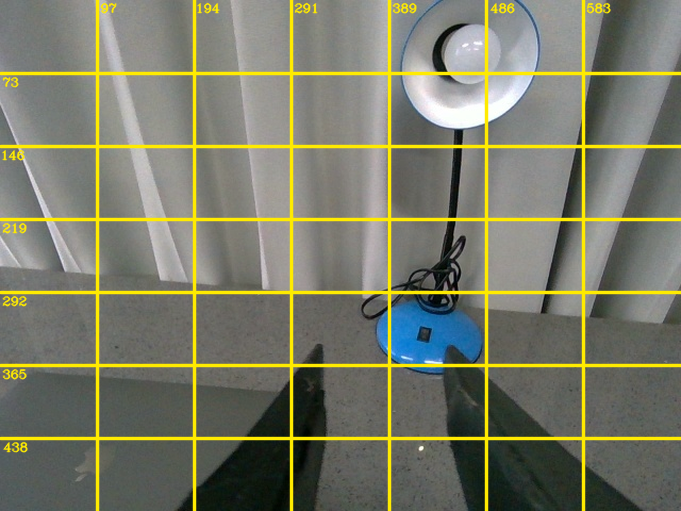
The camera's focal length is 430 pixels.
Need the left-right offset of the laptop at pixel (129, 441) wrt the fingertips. Best guess: 0.221 meters to the left.
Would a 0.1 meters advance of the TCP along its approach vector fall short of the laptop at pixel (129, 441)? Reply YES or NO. YES
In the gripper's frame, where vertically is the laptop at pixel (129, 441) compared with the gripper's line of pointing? Roughly 0.297 meters down.
